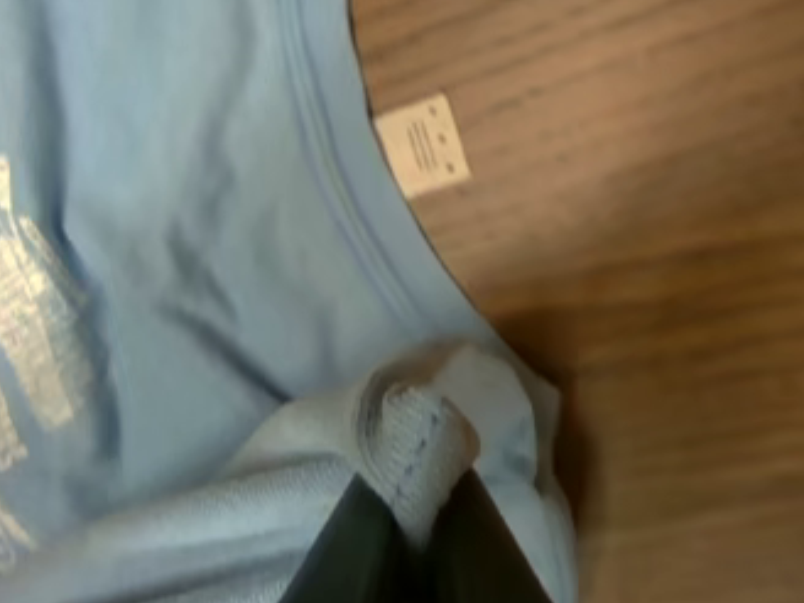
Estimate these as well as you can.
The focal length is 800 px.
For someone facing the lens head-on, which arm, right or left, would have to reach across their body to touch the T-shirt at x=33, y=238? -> left
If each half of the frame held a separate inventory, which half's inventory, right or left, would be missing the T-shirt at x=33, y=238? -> right
